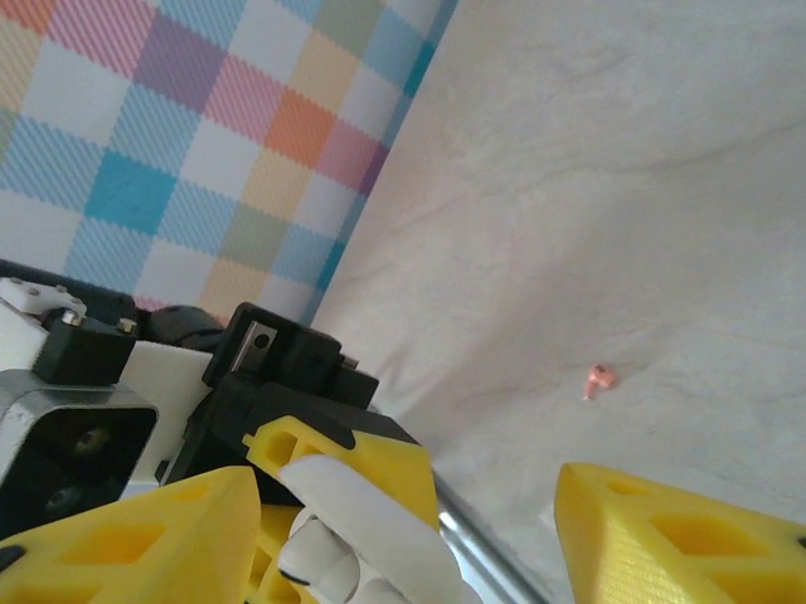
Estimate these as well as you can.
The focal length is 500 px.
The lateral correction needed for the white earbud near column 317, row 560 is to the left.
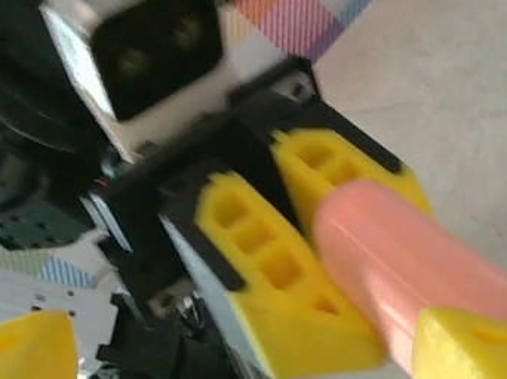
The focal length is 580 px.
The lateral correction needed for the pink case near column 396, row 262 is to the right.
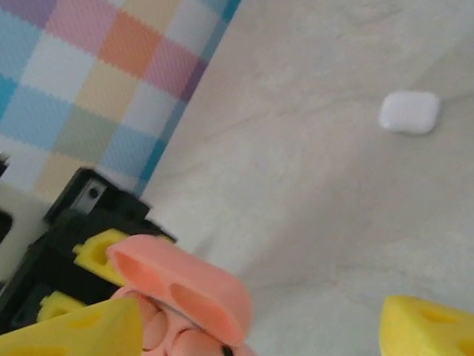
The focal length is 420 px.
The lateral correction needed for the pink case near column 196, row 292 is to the left.
